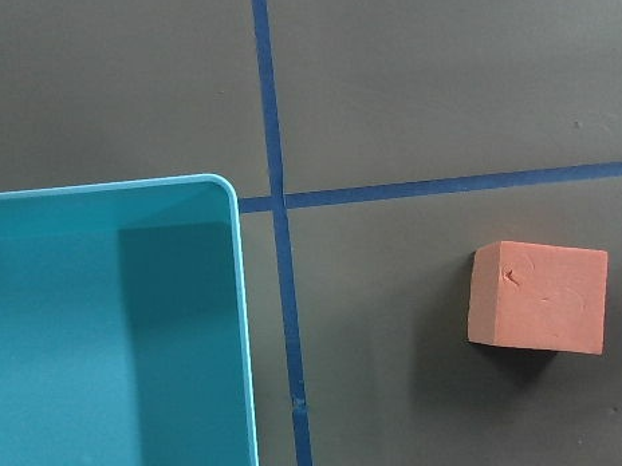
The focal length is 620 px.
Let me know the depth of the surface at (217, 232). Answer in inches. Around 16.3 inches.
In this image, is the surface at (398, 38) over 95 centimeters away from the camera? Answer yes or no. No.
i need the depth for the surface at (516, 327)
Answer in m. Around 0.356 meters.
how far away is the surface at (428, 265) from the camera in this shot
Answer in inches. Around 16.4 inches.
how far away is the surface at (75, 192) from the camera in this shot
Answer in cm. Around 31.3 centimeters.
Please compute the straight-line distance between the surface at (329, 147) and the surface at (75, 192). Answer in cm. Around 17.5 centimeters.
